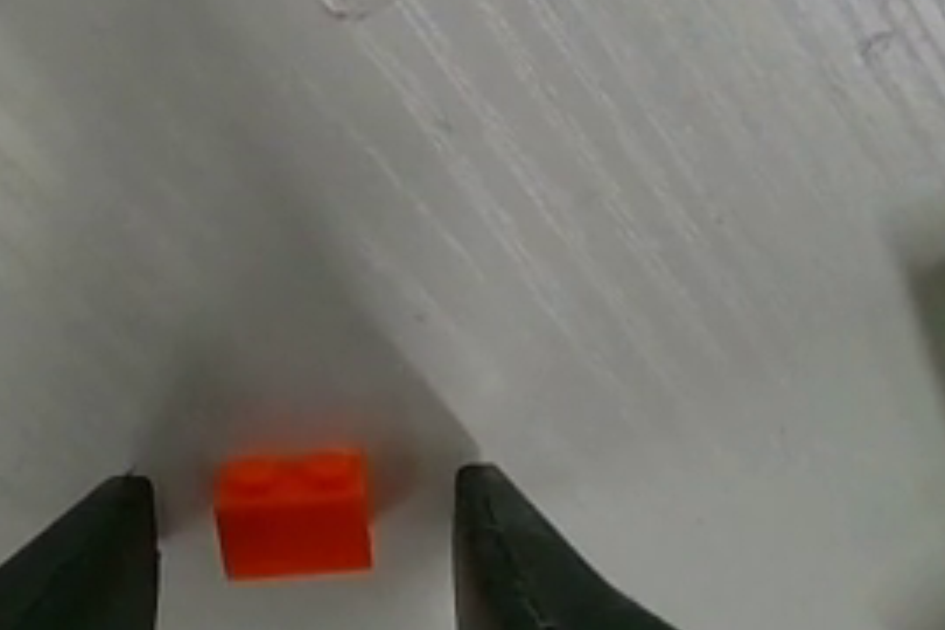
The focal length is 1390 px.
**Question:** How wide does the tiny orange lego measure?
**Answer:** 1.7 centimeters

